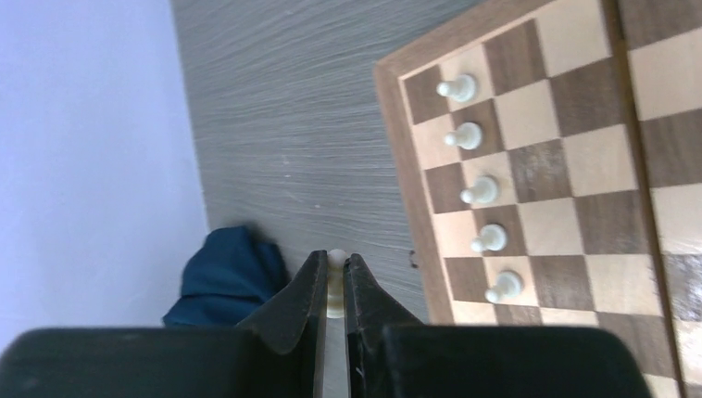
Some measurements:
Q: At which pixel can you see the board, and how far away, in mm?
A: 408,169, 282 mm
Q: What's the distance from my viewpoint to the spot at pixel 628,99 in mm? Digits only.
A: 181
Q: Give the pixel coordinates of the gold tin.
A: Not in the image.
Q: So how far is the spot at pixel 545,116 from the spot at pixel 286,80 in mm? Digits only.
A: 270
